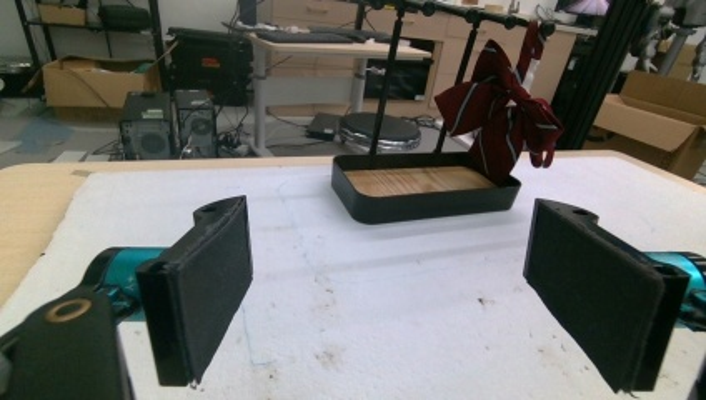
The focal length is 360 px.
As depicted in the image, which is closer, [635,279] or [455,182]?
[635,279]

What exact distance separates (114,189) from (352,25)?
2.410 m

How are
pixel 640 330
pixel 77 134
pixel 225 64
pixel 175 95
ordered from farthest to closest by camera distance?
pixel 225 64, pixel 77 134, pixel 175 95, pixel 640 330

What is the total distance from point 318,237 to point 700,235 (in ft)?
1.478

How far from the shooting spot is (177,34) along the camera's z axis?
2470 millimetres

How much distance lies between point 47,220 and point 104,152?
1.789m

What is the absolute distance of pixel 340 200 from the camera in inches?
14.91

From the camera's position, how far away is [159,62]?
96.53 inches

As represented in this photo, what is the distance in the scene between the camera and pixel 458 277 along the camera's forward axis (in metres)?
0.294

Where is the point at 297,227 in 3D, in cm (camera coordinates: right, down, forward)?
(-4.9, 2.6, 32.7)

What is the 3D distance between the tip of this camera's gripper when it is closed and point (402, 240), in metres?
0.222

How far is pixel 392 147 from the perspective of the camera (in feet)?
3.968

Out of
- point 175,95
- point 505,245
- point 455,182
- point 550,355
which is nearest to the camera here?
point 550,355

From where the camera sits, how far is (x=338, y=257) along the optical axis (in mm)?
298

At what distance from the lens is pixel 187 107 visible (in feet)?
5.082

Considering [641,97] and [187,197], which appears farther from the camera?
[641,97]

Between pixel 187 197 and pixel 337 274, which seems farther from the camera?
pixel 187 197

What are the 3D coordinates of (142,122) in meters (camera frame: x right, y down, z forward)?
(-0.758, -0.277, 1.299)

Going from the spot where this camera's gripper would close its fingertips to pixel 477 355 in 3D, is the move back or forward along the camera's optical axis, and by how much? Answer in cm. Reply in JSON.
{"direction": "forward", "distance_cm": 11.5}

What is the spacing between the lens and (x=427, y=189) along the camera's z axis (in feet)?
1.334

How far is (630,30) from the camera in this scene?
1.359 meters

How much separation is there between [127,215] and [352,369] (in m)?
0.234

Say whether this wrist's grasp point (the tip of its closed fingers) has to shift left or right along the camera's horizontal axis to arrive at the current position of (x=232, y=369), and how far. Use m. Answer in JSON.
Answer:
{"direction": "left", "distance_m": 0.077}

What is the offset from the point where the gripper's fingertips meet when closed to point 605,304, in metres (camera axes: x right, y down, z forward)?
(0.040, 0.014, -0.041)

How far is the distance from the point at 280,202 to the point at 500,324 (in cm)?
22.4

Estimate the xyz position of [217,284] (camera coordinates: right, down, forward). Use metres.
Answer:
(-0.029, 0.019, 0.079)
